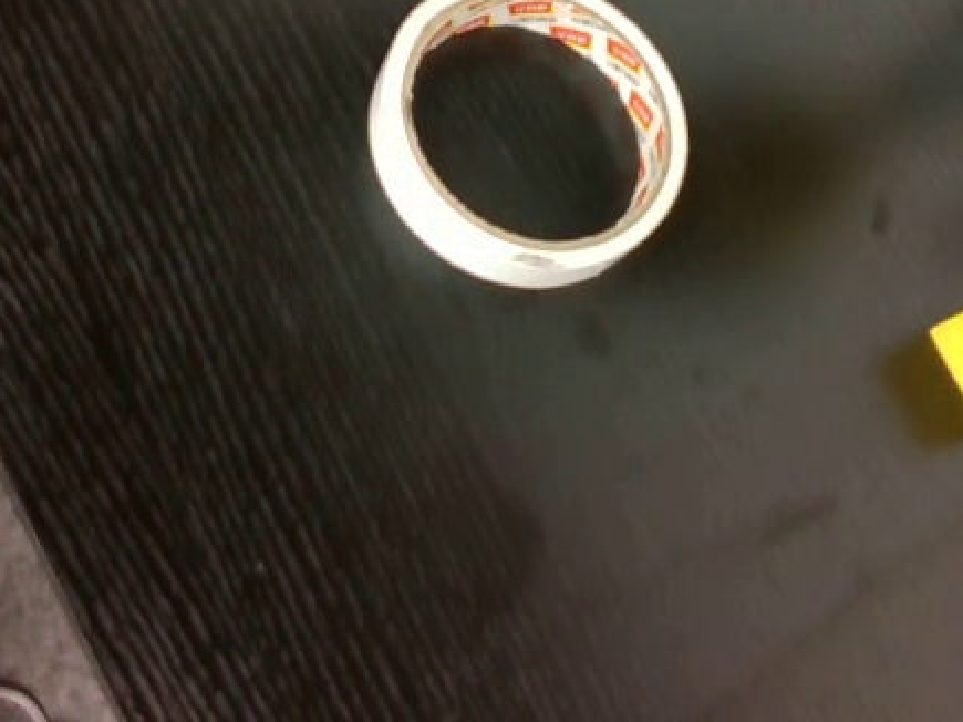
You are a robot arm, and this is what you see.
What's the actual width across the tape roll at 550,7? No need to be exact. Looks like 87 millimeters.
Camera-to-tape roll at 550,7 range? No need to be exact. I'd say 384 millimeters.
